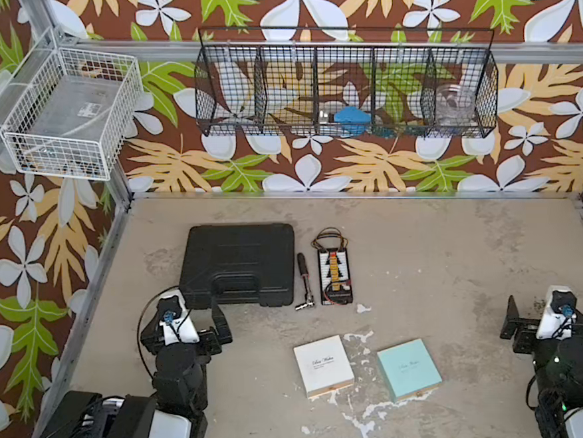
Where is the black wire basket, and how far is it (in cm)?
(259, 81), 98.4 cm
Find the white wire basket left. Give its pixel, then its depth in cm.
(66, 112), 86.1 cm
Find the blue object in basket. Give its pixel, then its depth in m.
(354, 120), 0.965 m
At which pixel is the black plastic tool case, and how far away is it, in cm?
(223, 263), 103.5 cm
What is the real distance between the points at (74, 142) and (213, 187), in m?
0.50
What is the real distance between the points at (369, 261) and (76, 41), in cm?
73.9
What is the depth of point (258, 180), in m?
1.24
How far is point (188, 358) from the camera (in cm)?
69.6
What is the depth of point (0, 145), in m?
0.76
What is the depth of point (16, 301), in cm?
85.0
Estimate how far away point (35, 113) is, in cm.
85.0
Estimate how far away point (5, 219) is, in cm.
82.3
